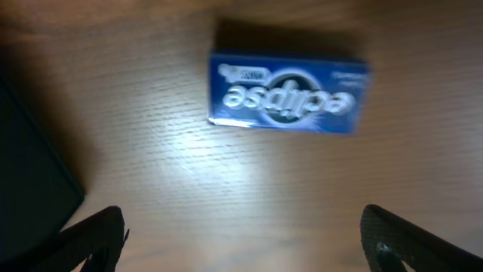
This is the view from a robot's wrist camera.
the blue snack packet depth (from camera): 5 inches
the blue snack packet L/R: Right
